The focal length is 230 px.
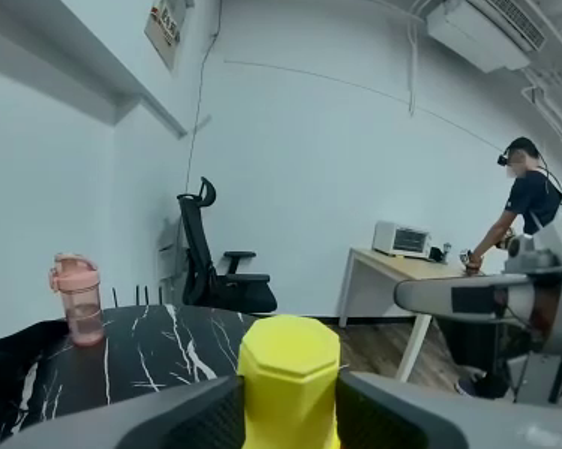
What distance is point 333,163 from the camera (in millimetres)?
1760

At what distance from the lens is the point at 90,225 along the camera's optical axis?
0.77m

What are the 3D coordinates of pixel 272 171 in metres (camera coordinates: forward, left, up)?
(1.699, 0.067, 0.401)

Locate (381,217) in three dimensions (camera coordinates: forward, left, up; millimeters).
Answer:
(1866, -863, 73)

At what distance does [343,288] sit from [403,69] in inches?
82.05

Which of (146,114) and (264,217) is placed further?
(264,217)

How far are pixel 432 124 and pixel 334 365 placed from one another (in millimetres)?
2477

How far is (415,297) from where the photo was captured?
0.488 ft

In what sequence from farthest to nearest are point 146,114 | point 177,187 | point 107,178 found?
1. point 177,187
2. point 146,114
3. point 107,178

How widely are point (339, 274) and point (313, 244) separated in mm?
360

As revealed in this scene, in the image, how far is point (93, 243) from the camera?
79.4cm

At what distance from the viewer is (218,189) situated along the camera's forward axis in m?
1.65

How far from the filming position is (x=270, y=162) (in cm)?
169.3

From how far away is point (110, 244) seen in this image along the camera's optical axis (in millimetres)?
905

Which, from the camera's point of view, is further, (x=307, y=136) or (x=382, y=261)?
(x=307, y=136)

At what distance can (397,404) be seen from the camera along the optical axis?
52mm

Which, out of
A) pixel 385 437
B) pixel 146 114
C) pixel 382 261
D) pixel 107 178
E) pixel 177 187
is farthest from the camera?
pixel 177 187

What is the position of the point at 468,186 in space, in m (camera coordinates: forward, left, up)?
(1.981, -1.939, 0.463)

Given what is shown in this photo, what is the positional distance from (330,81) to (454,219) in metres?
1.76

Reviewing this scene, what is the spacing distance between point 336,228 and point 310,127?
81.6cm

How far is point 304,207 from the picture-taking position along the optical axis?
5.777 ft

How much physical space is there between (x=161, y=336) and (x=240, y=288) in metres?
0.79

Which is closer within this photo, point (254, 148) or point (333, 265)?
point (254, 148)
